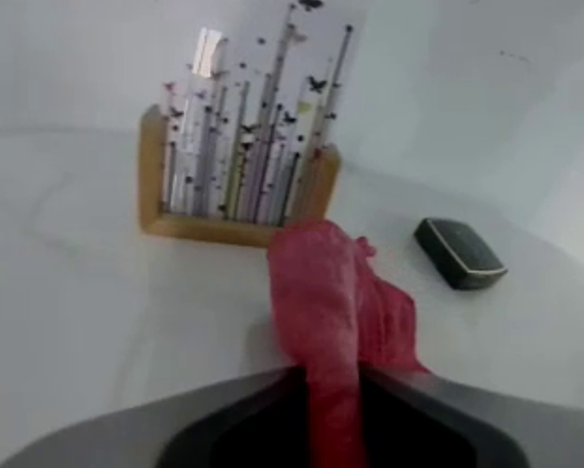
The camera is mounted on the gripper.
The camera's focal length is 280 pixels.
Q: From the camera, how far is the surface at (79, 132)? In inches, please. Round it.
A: Approx. 8 inches.
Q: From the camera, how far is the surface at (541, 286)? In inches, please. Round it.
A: Approx. 9 inches.
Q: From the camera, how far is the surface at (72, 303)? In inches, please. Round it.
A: Approx. 4 inches.
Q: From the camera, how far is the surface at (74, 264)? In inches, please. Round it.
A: Approx. 5 inches.
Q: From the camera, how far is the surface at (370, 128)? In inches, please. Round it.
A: Approx. 10 inches.
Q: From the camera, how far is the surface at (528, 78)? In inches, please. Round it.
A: Approx. 9 inches.
